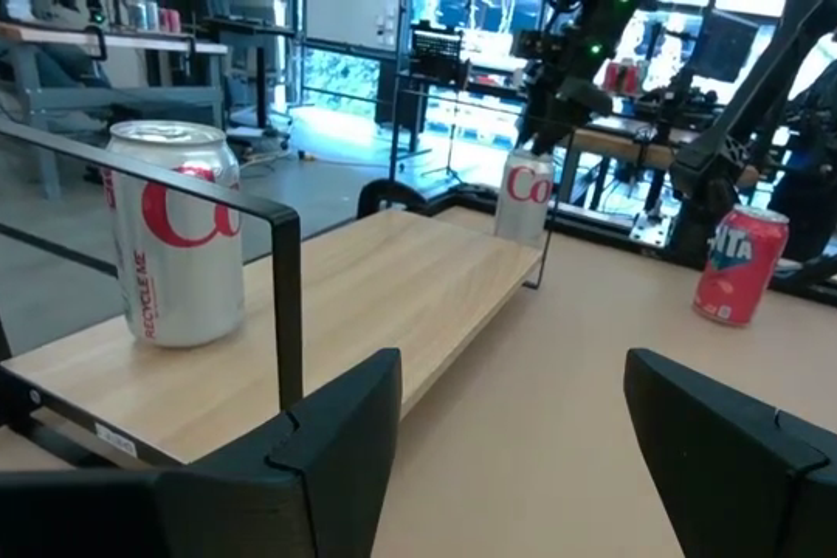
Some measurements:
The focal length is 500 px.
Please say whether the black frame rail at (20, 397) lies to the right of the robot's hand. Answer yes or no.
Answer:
no
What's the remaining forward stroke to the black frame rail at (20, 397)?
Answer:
14 centimeters
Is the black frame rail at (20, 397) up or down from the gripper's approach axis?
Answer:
down
